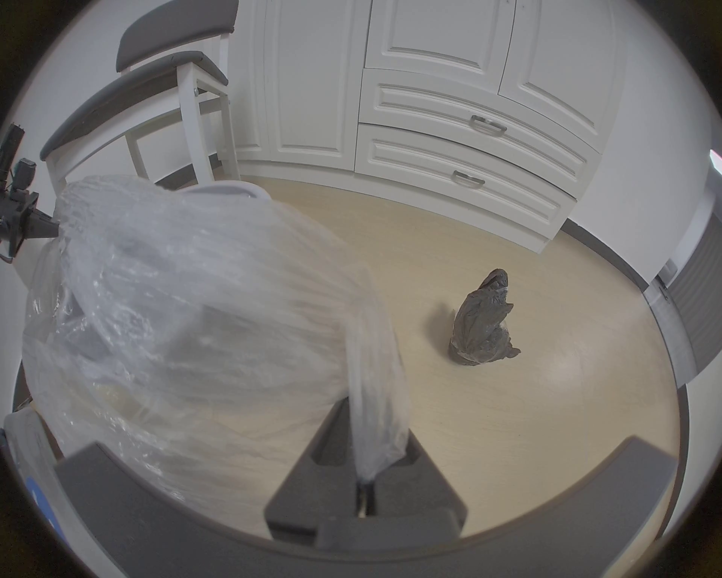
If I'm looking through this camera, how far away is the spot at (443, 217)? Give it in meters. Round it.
0.67 m
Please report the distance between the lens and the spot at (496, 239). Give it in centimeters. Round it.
62 cm
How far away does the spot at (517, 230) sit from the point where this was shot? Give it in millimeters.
591 mm
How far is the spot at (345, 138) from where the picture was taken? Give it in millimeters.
582 mm
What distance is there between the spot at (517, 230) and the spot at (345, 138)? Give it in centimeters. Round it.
71 cm
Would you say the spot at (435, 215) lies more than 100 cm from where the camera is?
no
